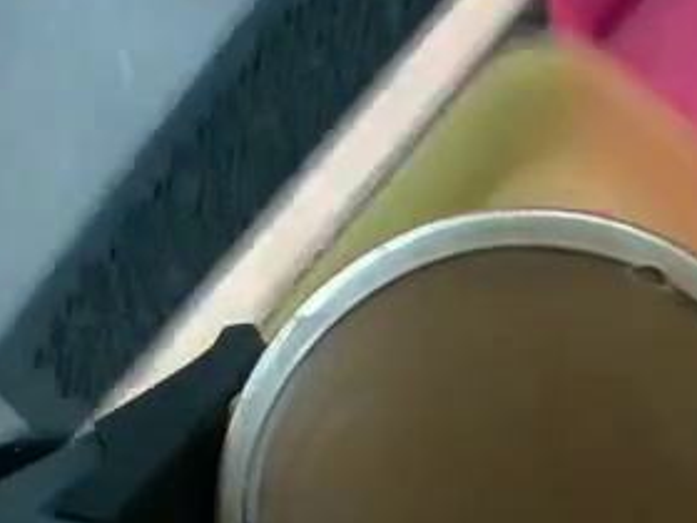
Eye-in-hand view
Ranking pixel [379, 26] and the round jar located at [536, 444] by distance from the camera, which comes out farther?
pixel [379, 26]
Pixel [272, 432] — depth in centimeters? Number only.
8.2
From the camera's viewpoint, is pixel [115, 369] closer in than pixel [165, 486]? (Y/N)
N.
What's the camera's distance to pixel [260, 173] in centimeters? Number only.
57.9
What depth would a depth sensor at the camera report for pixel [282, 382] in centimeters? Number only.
8.3
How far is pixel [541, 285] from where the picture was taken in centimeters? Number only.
7.9
